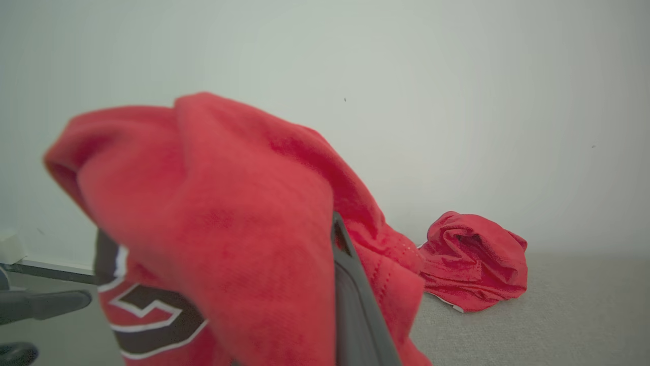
[INFO] closer to viewer the spot at pixel (x=546, y=60) vs the spot at pixel (x=88, y=333): the spot at pixel (x=546, y=60)
[INFO] estimated depth of the spot at pixel (x=159, y=82): 523 mm
[INFO] depth separation the spot at pixel (x=498, y=338) to the spot at pixel (x=417, y=12): 173 mm
[INFO] est. distance the spot at pixel (x=417, y=12) to the spot at pixel (x=546, y=60): 270 mm
[INFO] the spot at pixel (x=444, y=291) or the spot at pixel (x=508, y=69) in front: the spot at pixel (x=444, y=291)
[INFO] Euclidean the spot at pixel (x=88, y=333)–the spot at pixel (x=508, y=69): 1168 mm
[INFO] d(the spot at pixel (x=159, y=82), the spot at pixel (x=444, y=291)): 673 mm
